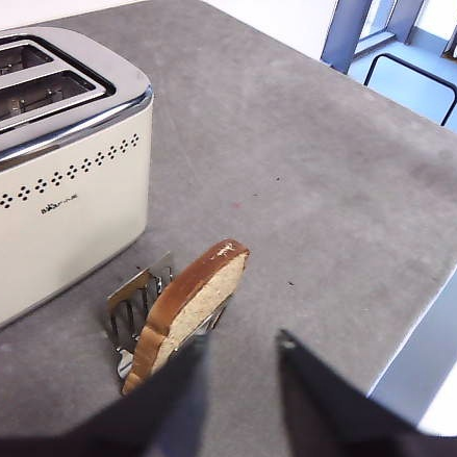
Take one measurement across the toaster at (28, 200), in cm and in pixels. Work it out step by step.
True span ≈ 25.1 cm
Edge pixels: (28, 27), (28, 310)
Apparent span = 310 − 27 = 283 px
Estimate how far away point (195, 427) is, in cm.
11.1
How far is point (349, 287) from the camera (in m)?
0.531
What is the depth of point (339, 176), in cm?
68.2
